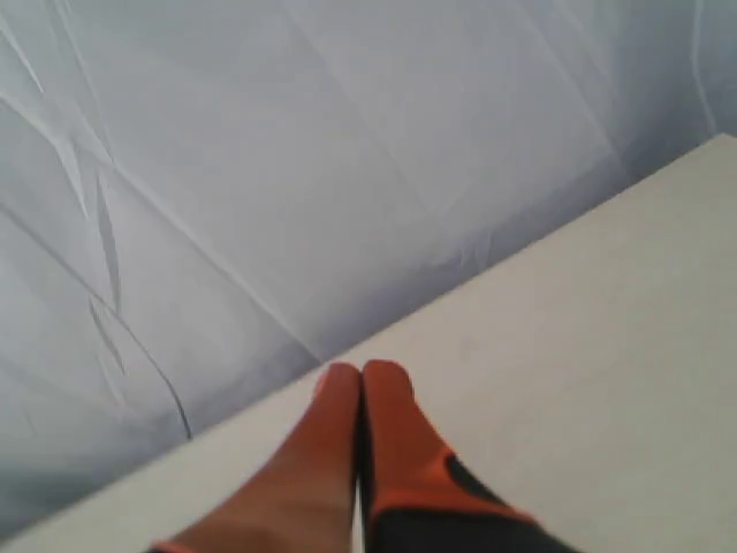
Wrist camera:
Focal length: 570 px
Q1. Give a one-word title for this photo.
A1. Gripper

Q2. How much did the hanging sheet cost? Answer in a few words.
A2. Can't tell from the photo.

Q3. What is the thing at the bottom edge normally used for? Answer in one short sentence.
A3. It is normally used for grasping and holding objects.

Q4. How far away does the pale blue cloth @ (347, 138) sit from the point where this was shot in cm? A rough figure will do. Tell me briefly.
A4. Maybe 59 cm.

